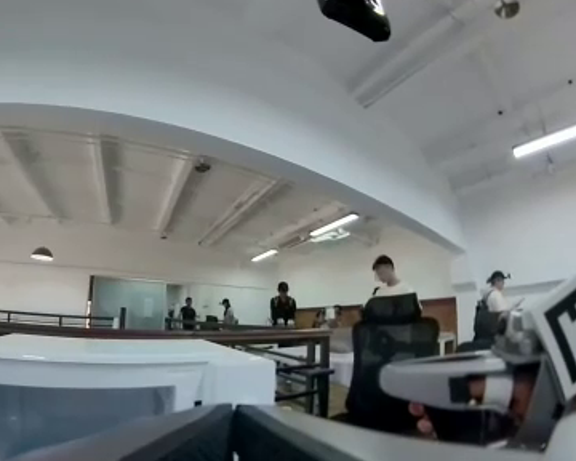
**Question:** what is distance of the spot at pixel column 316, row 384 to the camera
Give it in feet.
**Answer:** About 4.3 feet

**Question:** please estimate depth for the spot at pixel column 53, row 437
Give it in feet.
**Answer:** About 0.7 feet

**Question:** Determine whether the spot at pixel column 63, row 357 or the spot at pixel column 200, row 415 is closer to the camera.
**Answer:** The spot at pixel column 200, row 415

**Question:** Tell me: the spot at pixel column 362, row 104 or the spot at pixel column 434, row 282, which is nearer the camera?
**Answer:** The spot at pixel column 362, row 104

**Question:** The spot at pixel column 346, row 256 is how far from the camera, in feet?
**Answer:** About 17.6 feet

